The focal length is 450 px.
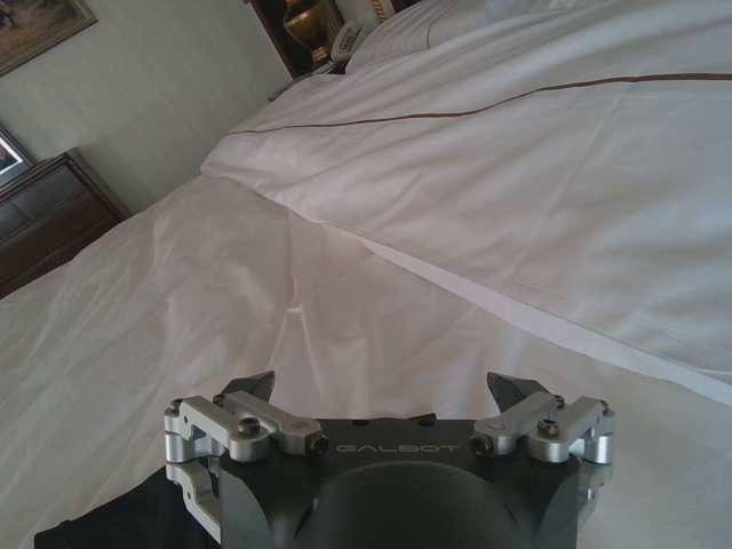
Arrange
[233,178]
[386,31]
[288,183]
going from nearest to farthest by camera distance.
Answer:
[288,183] → [233,178] → [386,31]

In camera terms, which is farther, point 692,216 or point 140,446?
point 140,446

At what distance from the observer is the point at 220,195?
1.047 meters

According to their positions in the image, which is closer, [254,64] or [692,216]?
[692,216]

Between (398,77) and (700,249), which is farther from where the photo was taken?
(398,77)

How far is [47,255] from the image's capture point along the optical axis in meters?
2.596

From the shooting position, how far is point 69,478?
469mm

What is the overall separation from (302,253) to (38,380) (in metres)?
0.476

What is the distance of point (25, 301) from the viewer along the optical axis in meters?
1.157

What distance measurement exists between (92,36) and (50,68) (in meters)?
0.318

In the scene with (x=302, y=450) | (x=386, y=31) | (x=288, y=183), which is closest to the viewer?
(x=302, y=450)

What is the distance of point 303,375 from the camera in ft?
1.284

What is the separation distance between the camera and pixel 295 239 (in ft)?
2.247

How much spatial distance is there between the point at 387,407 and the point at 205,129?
3.301 meters

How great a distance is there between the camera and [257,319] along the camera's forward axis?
533 mm

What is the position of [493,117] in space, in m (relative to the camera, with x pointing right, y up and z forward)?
(0.122, 0.149, 0.412)

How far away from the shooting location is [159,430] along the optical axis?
466 millimetres

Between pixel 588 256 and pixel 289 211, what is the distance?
23.97 inches

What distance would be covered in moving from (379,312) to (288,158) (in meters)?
0.477

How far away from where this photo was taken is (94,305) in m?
0.857

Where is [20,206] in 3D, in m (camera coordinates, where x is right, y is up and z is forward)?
(-1.901, 0.403, 2.472)

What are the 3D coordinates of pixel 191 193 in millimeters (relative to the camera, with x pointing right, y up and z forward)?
(-463, 232, 1220)

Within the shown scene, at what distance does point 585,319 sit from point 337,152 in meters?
0.464
